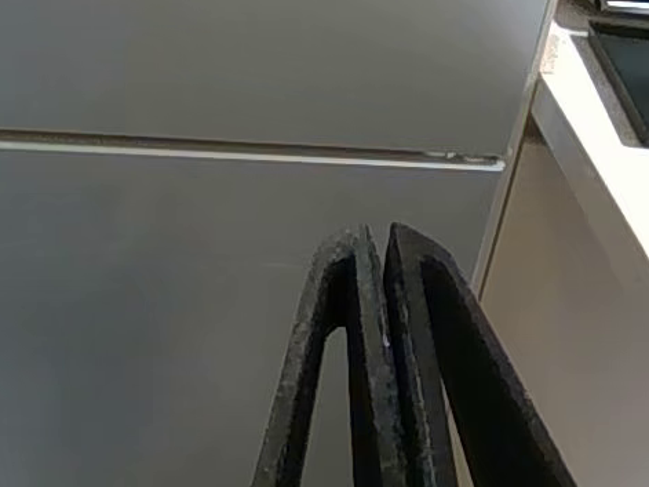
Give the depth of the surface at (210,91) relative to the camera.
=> 0.769 m.
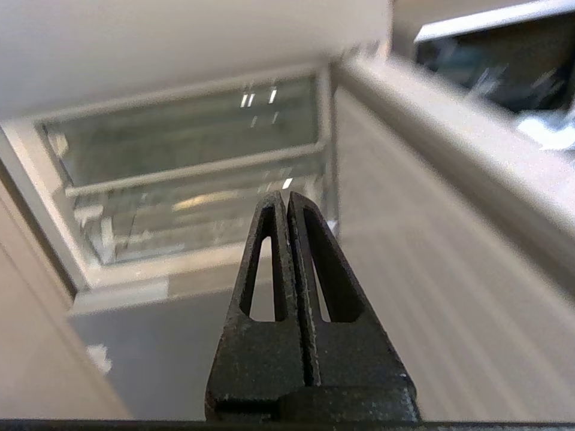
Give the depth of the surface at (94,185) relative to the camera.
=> 0.678 m.
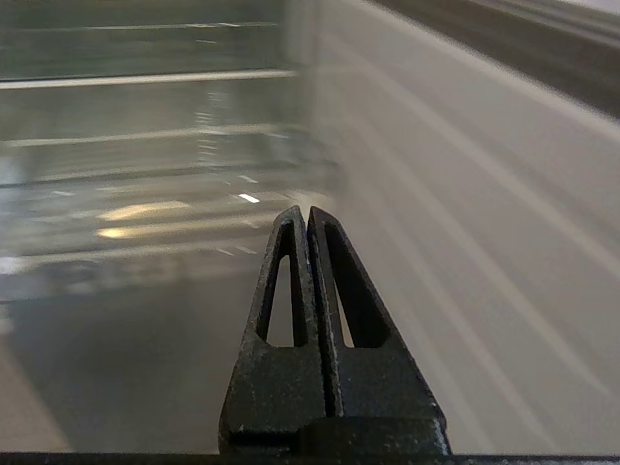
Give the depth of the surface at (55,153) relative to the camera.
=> 0.615 m.
